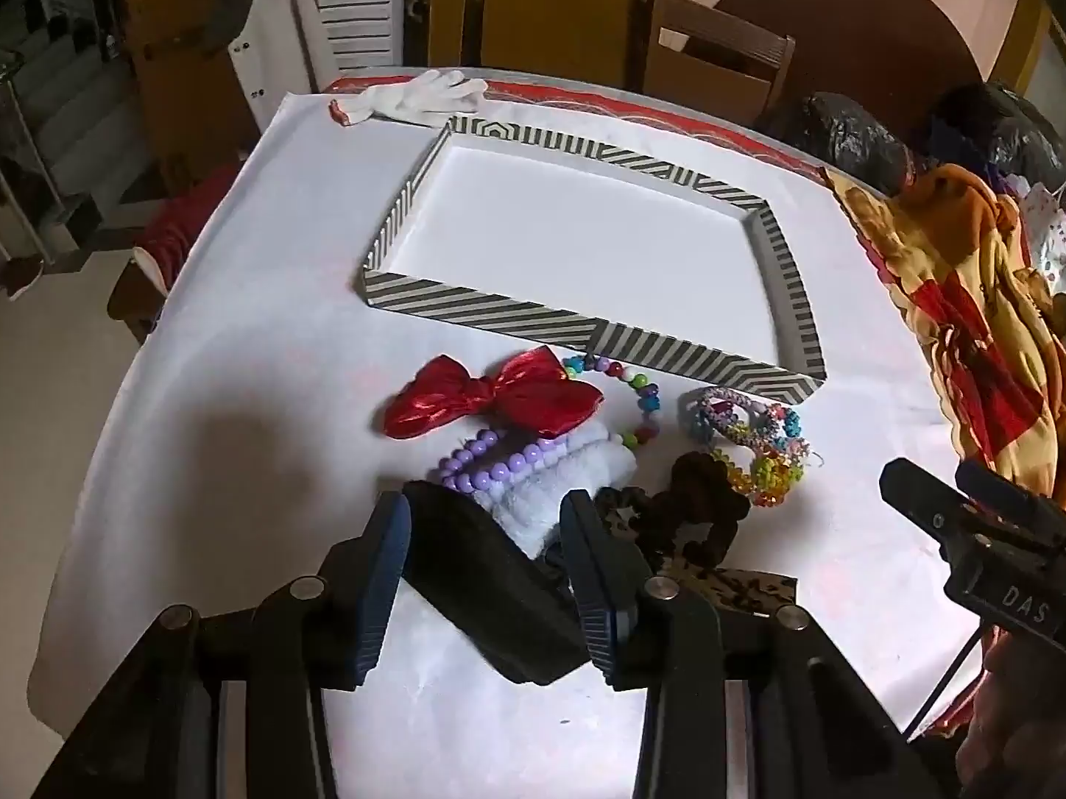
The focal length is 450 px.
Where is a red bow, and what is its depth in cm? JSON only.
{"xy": [532, 392], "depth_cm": 22.6}
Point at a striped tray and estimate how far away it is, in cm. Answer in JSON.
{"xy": [385, 289], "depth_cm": 27.2}
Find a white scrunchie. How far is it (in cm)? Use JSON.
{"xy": [590, 462], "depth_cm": 21.3}
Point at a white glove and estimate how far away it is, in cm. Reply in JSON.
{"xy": [426, 100], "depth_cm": 44.8}
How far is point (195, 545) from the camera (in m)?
0.201
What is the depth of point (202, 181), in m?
0.882
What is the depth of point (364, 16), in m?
0.776
